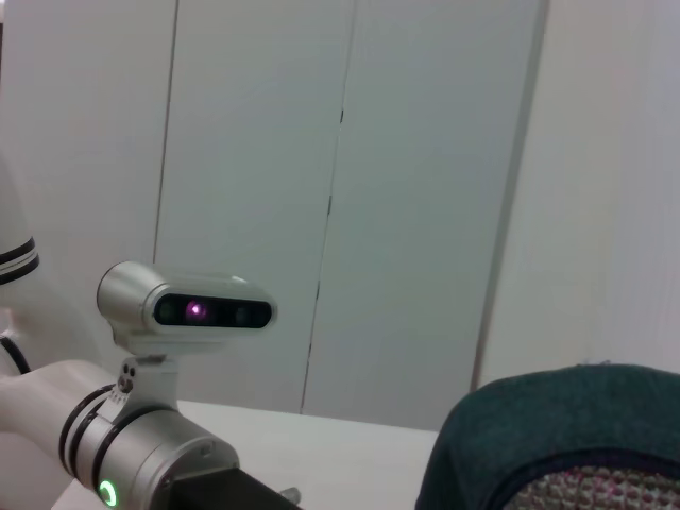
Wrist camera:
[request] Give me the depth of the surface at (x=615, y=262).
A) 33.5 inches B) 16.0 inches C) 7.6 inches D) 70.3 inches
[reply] A) 33.5 inches
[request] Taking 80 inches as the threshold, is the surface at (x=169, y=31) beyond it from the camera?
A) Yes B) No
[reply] B) No
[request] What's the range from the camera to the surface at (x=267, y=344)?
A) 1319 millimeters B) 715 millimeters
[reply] A) 1319 millimeters
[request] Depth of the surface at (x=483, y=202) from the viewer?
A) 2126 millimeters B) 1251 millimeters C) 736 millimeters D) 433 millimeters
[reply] B) 1251 millimeters
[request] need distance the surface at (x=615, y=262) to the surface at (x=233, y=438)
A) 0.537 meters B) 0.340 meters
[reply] A) 0.537 meters
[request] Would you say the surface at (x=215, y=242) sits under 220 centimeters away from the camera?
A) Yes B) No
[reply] A) Yes
